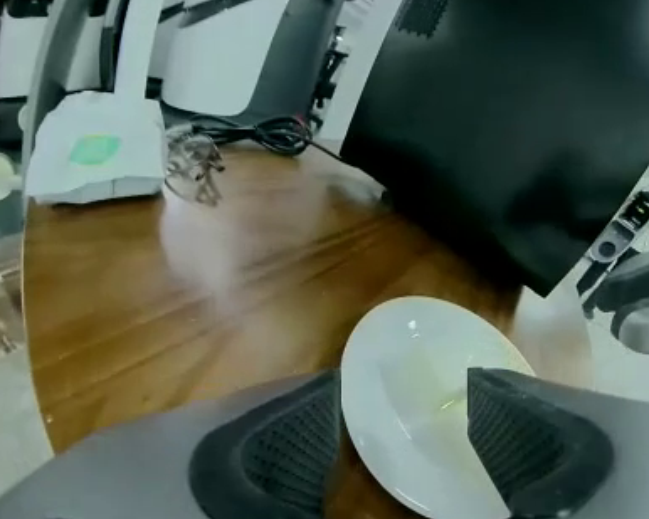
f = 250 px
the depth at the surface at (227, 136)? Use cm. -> Approximately 34.2 cm.
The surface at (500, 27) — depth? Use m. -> Approximately 0.177 m.
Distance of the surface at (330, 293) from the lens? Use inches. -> Approximately 8.0 in.
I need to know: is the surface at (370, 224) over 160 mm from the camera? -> Yep.
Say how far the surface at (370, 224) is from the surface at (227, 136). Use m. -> Approximately 0.234 m.
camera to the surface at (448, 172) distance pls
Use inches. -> Approximately 10.9 in.
